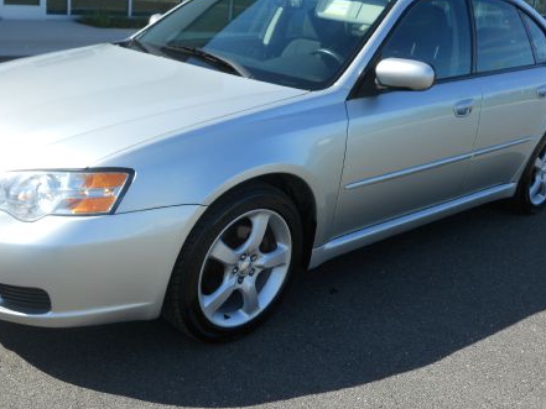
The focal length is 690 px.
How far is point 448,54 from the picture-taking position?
4.08 meters

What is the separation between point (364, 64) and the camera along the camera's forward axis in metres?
3.44

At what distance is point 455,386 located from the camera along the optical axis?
9.97ft

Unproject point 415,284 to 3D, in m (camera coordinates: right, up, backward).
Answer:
(0.79, -0.45, -3.94)

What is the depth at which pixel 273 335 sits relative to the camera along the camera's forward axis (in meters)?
3.25

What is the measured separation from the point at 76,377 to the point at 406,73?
200cm

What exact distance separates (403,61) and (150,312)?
1681 mm

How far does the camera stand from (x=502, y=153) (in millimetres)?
4553

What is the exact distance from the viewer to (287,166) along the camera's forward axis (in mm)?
3026

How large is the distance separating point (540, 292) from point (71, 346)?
262 cm

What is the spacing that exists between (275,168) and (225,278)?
1.74ft

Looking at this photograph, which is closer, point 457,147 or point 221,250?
point 221,250

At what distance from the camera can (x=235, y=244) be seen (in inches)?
121

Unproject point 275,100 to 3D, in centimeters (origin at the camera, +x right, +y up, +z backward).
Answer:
(1, 47, -311)

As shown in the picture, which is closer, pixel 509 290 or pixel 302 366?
pixel 302 366

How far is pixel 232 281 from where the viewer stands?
120 inches

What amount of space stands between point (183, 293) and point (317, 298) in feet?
3.41

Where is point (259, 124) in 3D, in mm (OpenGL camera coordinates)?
(-58, 343, -2946)

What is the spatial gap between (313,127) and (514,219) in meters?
2.64

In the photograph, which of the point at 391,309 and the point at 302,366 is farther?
the point at 391,309

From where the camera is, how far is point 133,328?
3160mm
